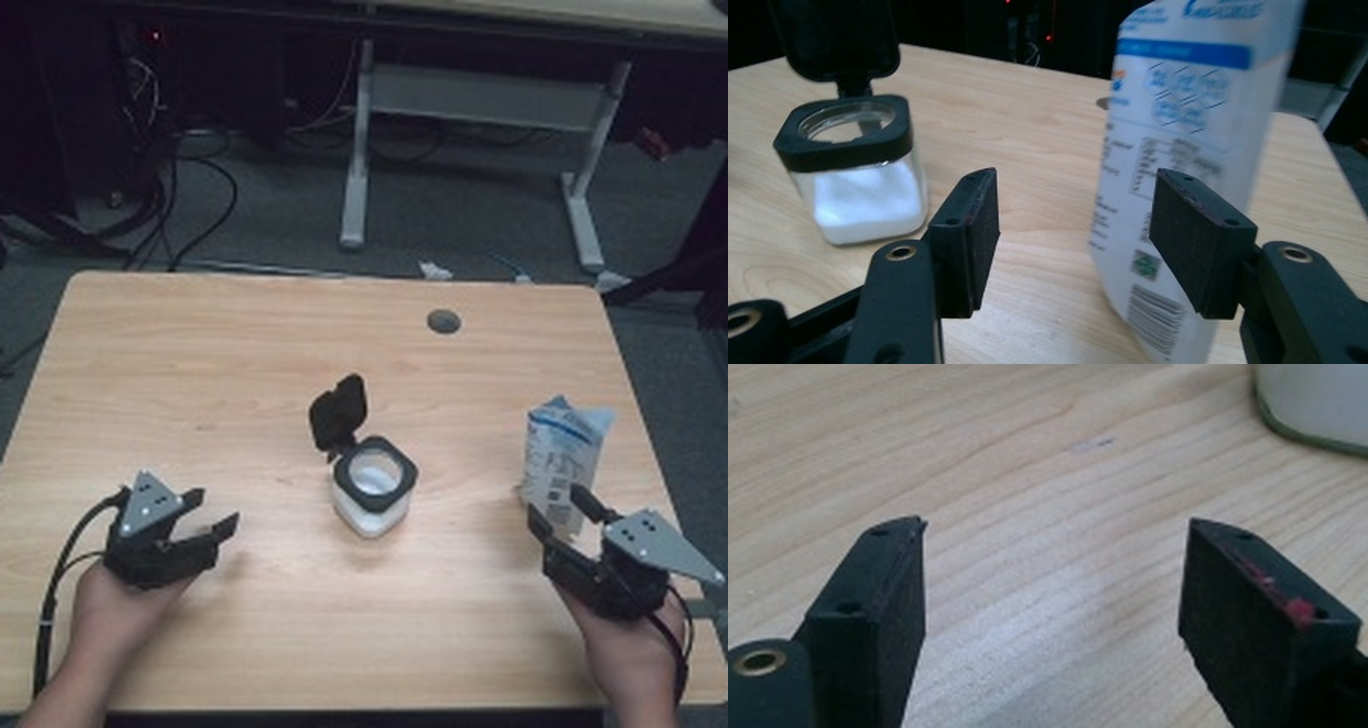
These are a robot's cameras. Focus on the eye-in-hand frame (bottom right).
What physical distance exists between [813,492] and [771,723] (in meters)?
0.119

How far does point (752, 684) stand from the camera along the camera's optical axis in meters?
0.061

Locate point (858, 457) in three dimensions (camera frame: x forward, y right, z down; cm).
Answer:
(17.3, -5.9, -2.8)

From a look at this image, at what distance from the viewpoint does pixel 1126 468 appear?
186mm

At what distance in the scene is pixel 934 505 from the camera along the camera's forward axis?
164 millimetres

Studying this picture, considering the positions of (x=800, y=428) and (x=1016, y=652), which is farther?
(x=800, y=428)

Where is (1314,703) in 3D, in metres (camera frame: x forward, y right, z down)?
(0.074, 0.033, 0.019)

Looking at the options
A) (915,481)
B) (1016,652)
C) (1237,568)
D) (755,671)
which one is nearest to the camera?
(755,671)

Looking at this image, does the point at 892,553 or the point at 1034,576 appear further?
the point at 1034,576

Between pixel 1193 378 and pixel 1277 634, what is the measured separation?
16.9 centimetres

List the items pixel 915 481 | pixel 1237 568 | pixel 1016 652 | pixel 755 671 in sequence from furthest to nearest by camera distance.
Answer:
pixel 915 481 → pixel 1016 652 → pixel 1237 568 → pixel 755 671

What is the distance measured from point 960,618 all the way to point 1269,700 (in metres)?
0.082

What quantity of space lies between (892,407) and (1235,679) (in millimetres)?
147

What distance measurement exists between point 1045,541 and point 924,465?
4.6cm

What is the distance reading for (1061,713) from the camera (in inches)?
5.10

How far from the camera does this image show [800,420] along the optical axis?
181 mm

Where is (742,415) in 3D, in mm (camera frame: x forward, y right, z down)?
(178, -100, -43)

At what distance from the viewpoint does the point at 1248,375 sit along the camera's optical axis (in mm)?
229

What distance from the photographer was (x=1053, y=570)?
0.155 meters

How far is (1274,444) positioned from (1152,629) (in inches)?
3.70

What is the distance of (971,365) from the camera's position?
8.34 inches

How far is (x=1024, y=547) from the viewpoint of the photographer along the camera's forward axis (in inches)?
6.25

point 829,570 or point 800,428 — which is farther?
point 800,428
